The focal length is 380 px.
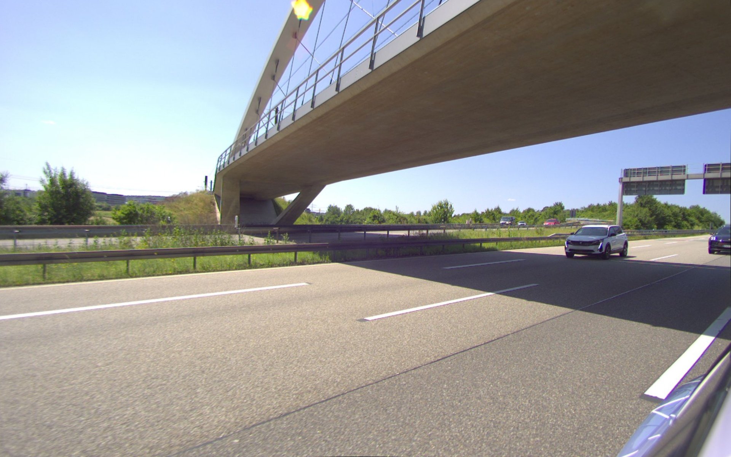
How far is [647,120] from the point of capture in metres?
14.8

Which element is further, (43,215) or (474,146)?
(43,215)

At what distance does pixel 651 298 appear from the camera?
787 centimetres

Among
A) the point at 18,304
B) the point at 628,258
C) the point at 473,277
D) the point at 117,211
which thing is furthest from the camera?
the point at 117,211

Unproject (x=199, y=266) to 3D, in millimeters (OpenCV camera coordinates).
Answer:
(-5639, 1414, 13199)

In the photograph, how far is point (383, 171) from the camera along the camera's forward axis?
103 ft

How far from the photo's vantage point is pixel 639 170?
165 feet

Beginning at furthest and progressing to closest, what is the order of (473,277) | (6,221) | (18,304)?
1. (6,221)
2. (473,277)
3. (18,304)

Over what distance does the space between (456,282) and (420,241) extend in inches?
406

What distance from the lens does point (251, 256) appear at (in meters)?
15.5

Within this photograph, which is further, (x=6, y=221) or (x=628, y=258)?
(x=6, y=221)

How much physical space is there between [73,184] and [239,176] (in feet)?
42.6

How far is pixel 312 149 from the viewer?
903 inches

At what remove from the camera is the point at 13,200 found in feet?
81.6

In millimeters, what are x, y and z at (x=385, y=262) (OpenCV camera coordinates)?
(999, 1516, 15280)

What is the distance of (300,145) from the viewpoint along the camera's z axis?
69.8ft

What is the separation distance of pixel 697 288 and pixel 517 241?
18.4 meters

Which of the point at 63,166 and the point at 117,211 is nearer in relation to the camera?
the point at 63,166

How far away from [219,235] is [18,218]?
17.8m

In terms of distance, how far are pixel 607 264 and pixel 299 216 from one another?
36766 millimetres

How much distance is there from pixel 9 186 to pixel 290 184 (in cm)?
2403

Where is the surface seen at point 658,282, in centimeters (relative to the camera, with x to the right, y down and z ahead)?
(804, 151, 1020)

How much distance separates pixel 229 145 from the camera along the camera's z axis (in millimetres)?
30607
